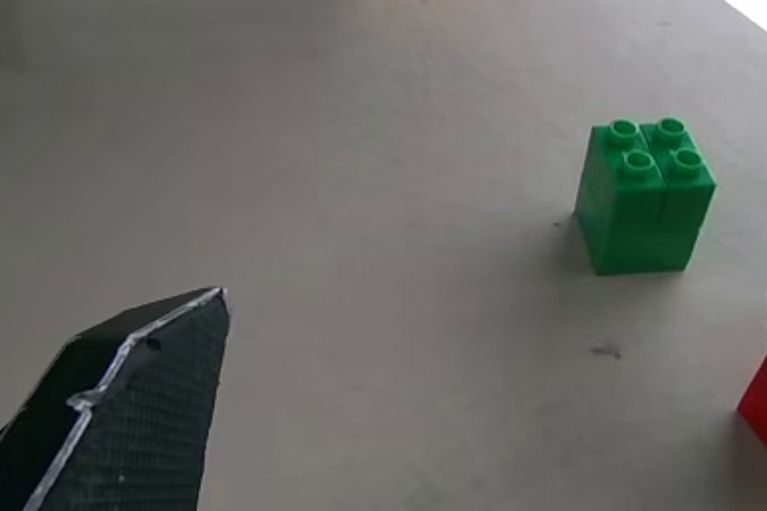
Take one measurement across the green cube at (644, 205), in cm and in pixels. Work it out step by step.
Physical size ≈ 4.5 cm
Endpoints: (641, 127), (647, 272)
Size in pixels = √((647 - 641)² + (272 - 127)²) = 145 px
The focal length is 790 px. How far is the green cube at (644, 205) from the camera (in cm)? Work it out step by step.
Depth = focal length × physical size / size in pixels = 790 × 4.5 / 145 = 24.5 cm
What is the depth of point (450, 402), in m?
0.213
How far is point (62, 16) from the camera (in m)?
0.351
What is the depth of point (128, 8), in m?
0.356
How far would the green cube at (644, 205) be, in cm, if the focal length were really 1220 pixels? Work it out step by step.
Depth = focal length × physical size / size in pixels = 1220 × 4.5 / 145 = 37.9 cm
